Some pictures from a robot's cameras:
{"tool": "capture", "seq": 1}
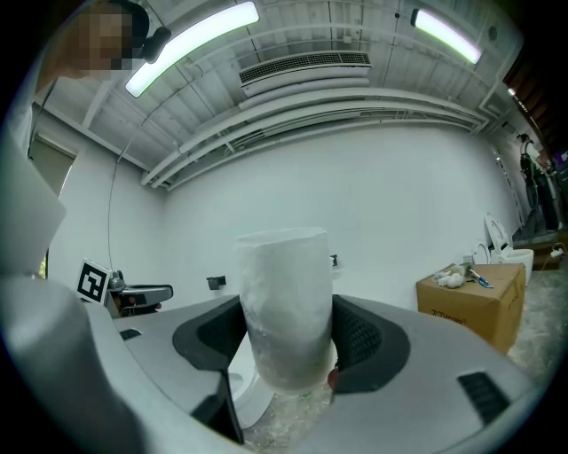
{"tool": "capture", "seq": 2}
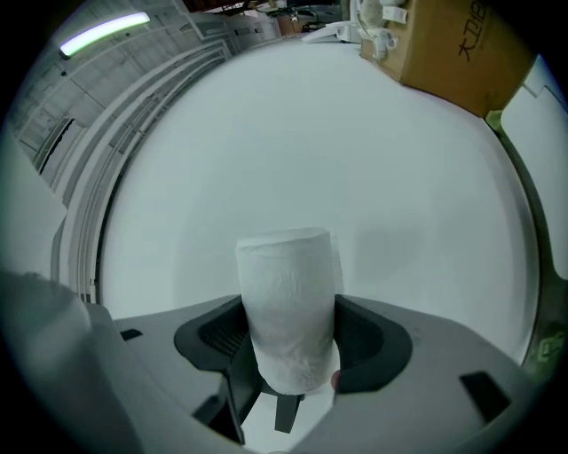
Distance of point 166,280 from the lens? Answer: 0.26 m.
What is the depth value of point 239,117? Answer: 0.36 m.
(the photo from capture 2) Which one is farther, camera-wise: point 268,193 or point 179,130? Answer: Point 179,130.
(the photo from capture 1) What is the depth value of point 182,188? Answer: 1.79 m.
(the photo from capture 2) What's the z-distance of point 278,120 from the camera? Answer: 0.31 m.
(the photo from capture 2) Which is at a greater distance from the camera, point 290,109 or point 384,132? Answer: Point 290,109.
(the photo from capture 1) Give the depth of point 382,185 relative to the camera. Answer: 1.19 m.
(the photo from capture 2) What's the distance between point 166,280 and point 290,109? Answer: 0.57 m.
